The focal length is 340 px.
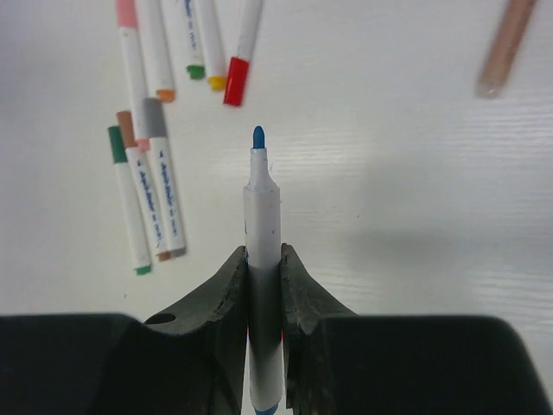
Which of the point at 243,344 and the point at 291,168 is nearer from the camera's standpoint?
the point at 243,344

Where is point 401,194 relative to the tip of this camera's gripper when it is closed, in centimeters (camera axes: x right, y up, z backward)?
(7.6, 2.8, -4.7)

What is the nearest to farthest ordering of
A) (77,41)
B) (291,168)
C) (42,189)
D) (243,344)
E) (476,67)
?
1. (243,344)
2. (476,67)
3. (291,168)
4. (77,41)
5. (42,189)

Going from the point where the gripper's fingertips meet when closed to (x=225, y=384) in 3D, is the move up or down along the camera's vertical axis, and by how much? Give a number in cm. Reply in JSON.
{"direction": "down", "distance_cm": 1.7}

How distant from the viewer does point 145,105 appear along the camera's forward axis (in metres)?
0.256

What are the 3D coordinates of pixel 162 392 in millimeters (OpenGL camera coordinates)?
(-15, -24, -45)

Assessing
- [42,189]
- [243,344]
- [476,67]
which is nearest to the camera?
[243,344]

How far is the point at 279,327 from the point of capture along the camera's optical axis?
0.419 feet

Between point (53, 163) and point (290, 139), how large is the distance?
0.236 m

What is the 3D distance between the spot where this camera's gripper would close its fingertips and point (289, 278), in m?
0.048

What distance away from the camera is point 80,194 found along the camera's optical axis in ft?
0.993

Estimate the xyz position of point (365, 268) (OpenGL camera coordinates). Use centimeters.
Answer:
(5.3, -3.6, -20.9)

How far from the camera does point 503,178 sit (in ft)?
0.574

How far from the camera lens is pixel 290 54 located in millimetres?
213

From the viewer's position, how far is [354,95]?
0.656 feet

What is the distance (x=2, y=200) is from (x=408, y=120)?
0.397 metres

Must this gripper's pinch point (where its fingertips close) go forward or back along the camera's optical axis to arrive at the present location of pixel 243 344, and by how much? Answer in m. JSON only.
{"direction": "back", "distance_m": 0.049}

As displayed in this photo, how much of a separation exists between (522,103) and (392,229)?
0.296ft

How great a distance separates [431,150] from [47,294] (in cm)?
36.8

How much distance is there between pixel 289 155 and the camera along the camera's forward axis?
0.722ft

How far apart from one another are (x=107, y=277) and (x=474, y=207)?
0.289 m

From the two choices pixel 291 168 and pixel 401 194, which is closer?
pixel 401 194

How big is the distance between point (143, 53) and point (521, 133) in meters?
0.255

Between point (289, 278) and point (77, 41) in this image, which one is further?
point (77, 41)

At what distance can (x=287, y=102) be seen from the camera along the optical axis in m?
0.217

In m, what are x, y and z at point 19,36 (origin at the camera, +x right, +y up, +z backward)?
(-0.239, 0.160, -0.313)

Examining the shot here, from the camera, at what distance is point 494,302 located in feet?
0.599
